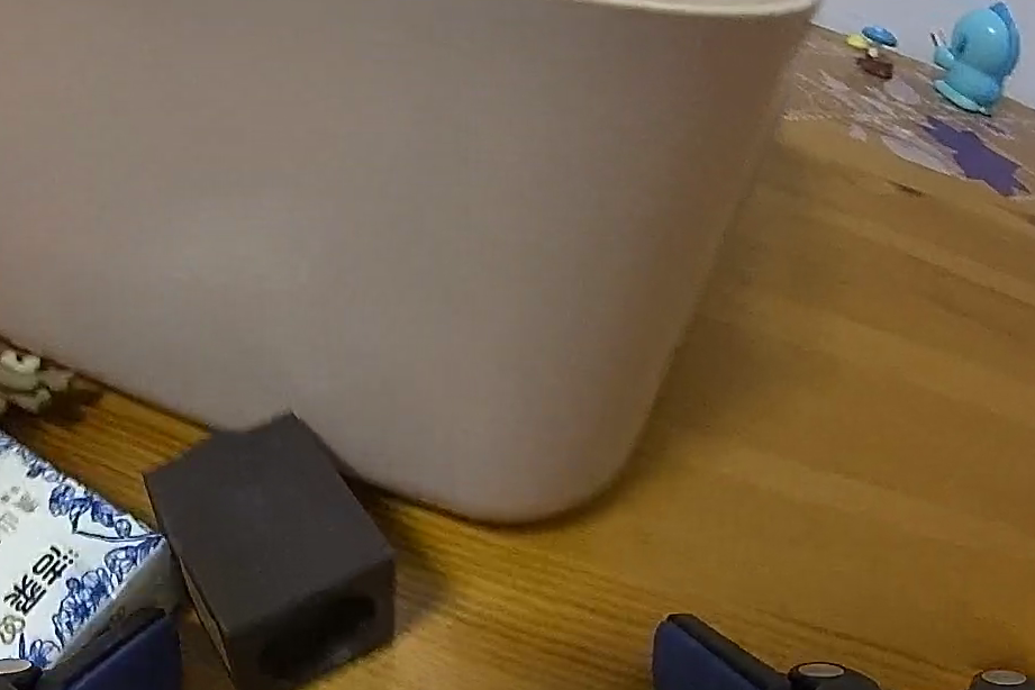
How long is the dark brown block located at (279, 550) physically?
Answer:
close to 50 mm
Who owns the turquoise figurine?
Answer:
I can't tell from the photo who owns it.
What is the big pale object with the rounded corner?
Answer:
A plastic bin
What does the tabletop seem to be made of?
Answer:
It seems to be made of wood.
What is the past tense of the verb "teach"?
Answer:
Taught
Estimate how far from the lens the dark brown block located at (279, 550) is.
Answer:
Approximately 140 mm.
